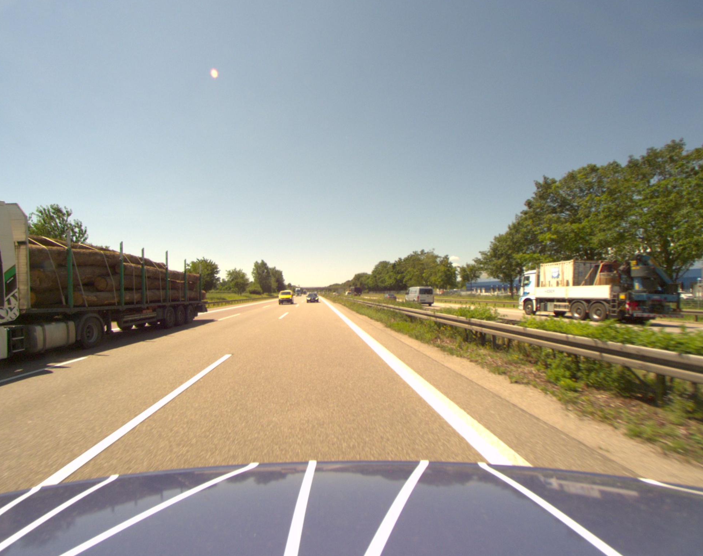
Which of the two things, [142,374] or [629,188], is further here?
[629,188]

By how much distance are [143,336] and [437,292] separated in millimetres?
29698

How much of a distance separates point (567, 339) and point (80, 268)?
42.1 feet

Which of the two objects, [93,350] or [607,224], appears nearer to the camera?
[93,350]

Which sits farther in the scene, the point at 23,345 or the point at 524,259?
the point at 524,259

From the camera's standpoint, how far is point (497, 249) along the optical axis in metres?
65.2

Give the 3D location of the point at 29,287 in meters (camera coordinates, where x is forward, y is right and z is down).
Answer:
(7.26, -8.03, 0.23)

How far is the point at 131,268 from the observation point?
11771mm

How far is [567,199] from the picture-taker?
53.4 m

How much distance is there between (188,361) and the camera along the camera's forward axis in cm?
791

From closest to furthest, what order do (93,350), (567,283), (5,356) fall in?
(5,356)
(93,350)
(567,283)

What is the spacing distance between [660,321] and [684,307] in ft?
3.67

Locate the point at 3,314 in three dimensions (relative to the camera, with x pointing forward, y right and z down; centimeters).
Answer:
(648, -789, 81)

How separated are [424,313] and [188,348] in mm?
8376

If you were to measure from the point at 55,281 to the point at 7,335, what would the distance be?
209cm

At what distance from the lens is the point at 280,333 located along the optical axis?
13101 mm

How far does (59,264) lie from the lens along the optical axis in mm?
8723

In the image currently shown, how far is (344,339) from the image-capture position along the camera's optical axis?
1131cm

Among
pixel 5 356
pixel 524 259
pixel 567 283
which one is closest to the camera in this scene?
pixel 5 356

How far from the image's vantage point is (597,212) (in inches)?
1834

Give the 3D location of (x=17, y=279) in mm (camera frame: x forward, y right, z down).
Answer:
(6881, -7916, 26)

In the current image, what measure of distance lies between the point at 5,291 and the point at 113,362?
2776 mm

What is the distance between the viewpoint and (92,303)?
9506mm
